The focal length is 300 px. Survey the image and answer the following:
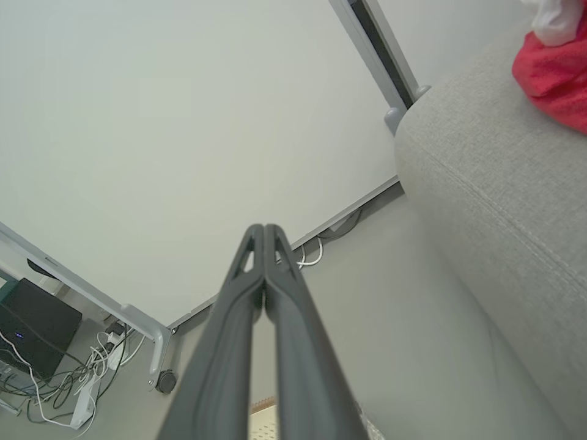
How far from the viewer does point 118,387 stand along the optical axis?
1.088 meters

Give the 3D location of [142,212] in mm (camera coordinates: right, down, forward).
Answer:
(-403, -20, 766)

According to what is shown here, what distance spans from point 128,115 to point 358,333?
2.301ft

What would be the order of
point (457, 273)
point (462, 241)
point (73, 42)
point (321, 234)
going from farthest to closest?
point (321, 234) → point (73, 42) → point (457, 273) → point (462, 241)

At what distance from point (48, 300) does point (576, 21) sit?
2.564 m

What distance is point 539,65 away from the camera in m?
0.226

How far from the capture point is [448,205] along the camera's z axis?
1.076 ft

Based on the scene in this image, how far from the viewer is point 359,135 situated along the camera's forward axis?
0.741 metres

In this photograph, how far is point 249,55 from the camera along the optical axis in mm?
614

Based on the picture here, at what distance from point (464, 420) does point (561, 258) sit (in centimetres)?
37.8

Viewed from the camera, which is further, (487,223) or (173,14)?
(173,14)

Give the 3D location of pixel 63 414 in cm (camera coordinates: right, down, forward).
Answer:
(-100.8, 86.2, 119.4)

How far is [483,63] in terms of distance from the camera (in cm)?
38.0

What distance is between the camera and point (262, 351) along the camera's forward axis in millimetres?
769

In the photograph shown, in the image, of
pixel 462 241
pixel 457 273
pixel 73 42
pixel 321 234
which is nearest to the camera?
pixel 462 241

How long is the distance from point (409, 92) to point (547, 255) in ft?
1.952

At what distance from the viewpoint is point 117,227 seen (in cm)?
78.0

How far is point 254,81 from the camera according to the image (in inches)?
25.27

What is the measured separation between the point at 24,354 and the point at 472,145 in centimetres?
192.2

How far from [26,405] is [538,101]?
7.848ft

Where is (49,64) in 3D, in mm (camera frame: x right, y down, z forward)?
(-506, -325, 561)

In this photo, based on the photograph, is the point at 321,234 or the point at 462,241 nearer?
the point at 462,241

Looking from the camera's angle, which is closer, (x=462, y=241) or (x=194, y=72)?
(x=462, y=241)
